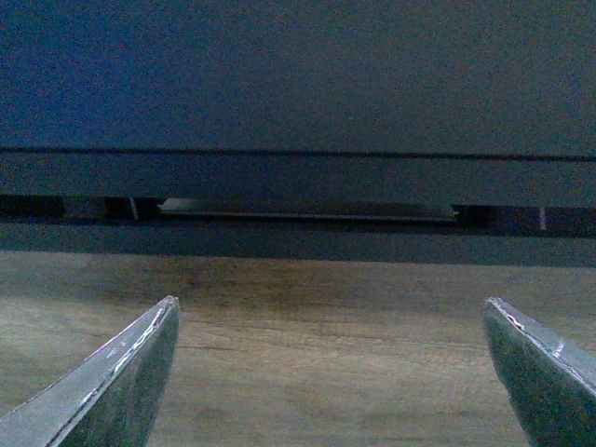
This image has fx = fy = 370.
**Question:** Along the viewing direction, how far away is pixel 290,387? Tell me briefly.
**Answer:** The estimated depth of pixel 290,387 from the camera is 18.4 inches.

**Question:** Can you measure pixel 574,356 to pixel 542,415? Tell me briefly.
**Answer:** A straight line from pixel 574,356 to pixel 542,415 would be 0.6 inches long.

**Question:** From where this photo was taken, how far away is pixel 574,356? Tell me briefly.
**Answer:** Pixel 574,356 appears at a camera distance of 2.9 inches.

